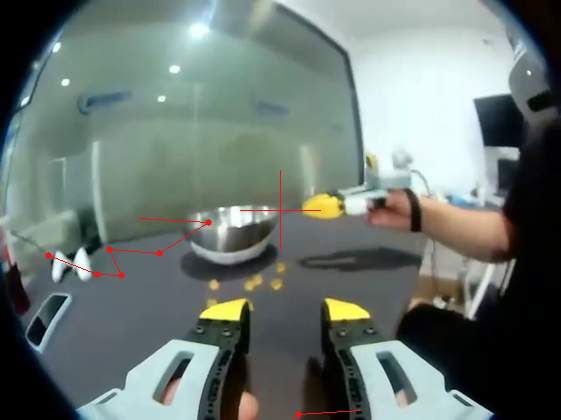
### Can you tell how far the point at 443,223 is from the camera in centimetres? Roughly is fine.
22 centimeters

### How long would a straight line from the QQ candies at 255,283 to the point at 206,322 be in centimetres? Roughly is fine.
20 centimeters

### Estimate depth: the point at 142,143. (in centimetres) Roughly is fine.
48 centimeters

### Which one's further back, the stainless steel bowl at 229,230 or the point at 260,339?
the stainless steel bowl at 229,230

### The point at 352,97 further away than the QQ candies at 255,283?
yes

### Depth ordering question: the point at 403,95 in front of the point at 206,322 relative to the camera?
no

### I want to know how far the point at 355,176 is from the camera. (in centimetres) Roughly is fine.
144 centimeters

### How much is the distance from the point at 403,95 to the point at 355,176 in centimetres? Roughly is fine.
85 centimeters

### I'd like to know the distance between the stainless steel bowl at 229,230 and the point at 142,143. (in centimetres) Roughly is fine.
56 centimeters

